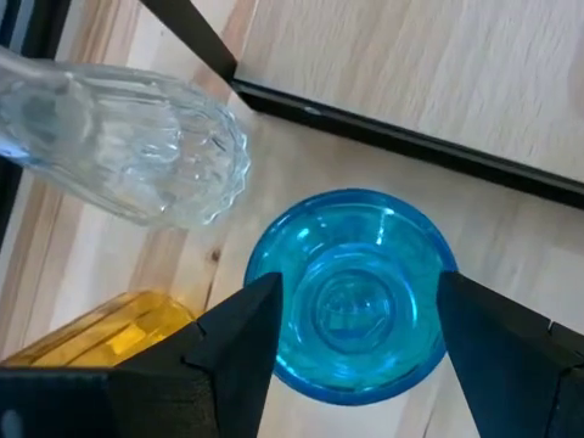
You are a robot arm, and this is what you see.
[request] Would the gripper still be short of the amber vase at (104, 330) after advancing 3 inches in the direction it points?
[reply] no
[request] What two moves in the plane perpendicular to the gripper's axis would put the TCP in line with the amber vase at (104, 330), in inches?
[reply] left 3.9 inches; down 1.5 inches
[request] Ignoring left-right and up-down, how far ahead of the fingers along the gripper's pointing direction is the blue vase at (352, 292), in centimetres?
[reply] 1.2 centimetres
